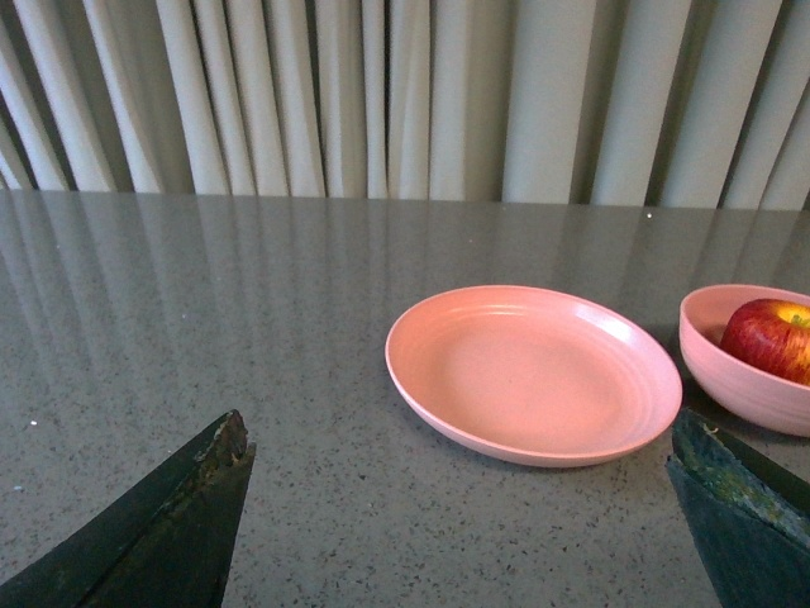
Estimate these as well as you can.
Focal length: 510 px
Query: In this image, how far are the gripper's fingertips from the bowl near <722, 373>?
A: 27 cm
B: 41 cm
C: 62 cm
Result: A
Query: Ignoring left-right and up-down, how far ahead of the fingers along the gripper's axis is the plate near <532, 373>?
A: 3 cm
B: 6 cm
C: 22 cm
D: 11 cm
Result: C
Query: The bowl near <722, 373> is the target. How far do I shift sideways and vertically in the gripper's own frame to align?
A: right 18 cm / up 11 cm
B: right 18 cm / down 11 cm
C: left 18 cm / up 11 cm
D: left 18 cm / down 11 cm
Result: B
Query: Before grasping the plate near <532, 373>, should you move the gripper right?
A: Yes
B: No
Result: A
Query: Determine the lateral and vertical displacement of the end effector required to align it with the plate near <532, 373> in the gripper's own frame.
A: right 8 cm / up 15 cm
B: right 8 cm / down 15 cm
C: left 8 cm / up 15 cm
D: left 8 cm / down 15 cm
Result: B
